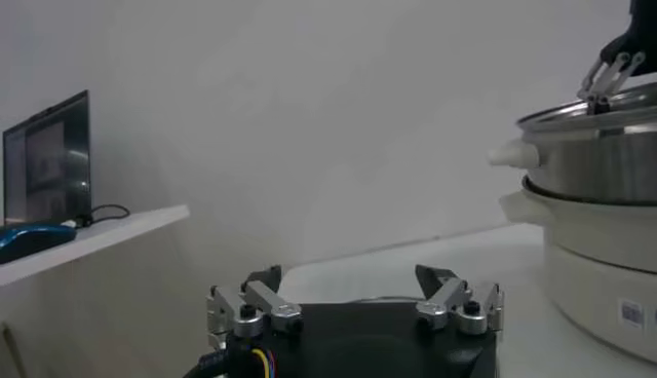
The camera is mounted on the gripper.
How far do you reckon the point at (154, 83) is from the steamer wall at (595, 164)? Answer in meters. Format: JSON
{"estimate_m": 0.803}
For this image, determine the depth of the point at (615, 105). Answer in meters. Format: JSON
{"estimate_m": 0.429}
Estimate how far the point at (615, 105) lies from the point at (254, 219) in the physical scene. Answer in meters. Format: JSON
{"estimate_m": 0.656}
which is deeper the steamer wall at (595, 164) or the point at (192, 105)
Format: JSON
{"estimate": "point at (192, 105)"}
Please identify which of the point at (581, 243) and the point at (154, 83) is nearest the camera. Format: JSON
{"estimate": "point at (581, 243)"}
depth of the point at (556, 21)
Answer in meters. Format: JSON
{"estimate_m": 0.580}
